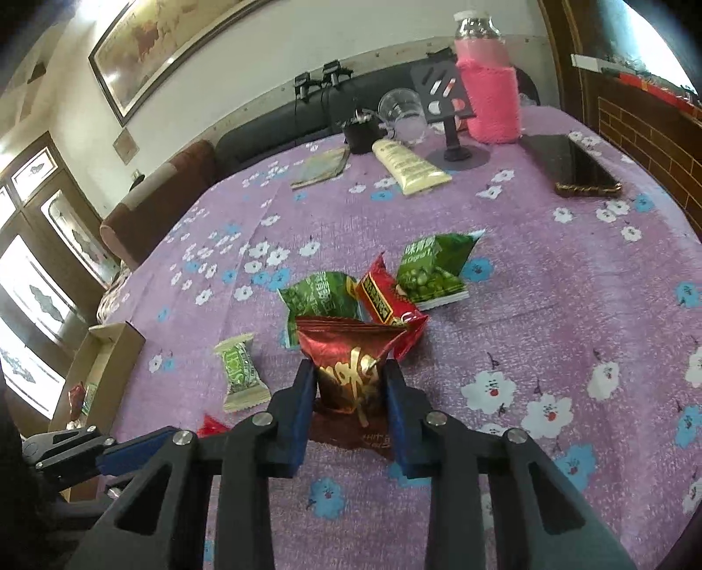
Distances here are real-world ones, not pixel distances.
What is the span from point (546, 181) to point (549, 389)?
0.643 feet

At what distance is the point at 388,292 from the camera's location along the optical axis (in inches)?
5.84

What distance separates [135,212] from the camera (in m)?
1.032

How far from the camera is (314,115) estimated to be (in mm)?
1136

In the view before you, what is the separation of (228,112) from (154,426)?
1891 mm

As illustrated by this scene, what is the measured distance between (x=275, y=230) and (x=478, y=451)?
295 mm

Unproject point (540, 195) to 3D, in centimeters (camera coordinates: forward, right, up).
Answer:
(17.9, 16.6, 8.8)

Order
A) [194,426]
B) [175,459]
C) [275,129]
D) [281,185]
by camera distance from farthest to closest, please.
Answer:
1. [275,129]
2. [281,185]
3. [194,426]
4. [175,459]

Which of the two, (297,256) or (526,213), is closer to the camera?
(526,213)

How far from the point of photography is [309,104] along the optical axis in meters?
1.116

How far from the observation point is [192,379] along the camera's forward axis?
0.636 ft

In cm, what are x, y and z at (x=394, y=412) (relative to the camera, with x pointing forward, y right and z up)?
(8.4, 1.5, -3.9)

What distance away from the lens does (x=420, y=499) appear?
93 mm

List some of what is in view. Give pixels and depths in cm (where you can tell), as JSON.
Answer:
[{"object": "red packet", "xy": [386, 302], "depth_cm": 14.3}, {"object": "flat sachet", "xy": [322, 166], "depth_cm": 38.3}, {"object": "black pot", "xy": [361, 131], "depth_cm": 35.6}, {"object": "cream tube", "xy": [407, 166], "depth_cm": 26.2}, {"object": "clear cup", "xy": [404, 114]}, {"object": "pale green candy", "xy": [239, 373], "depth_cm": 16.1}]

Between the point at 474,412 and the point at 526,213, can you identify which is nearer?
the point at 474,412

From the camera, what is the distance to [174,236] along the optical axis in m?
0.488

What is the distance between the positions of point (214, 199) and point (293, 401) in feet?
1.976

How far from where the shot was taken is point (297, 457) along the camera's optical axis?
0.069 meters
